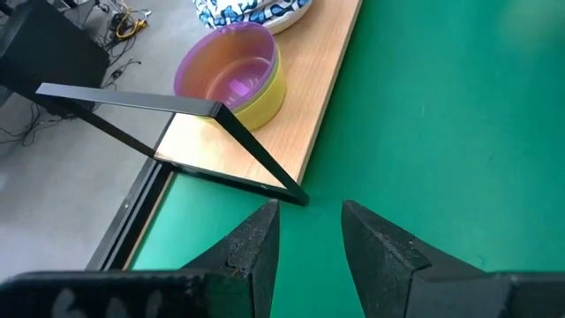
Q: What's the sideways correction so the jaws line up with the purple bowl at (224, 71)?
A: Maybe 0.085 meters to the left.
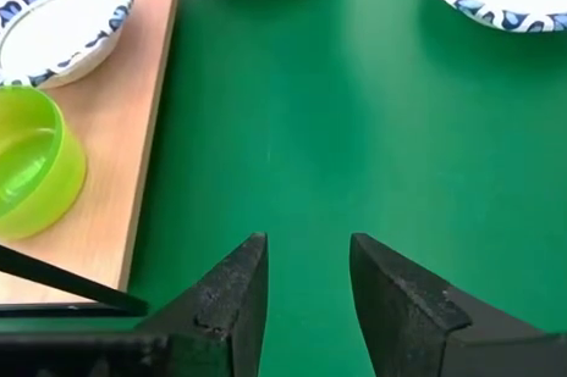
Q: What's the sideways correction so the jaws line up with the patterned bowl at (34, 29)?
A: Maybe 0.255 meters to the left.
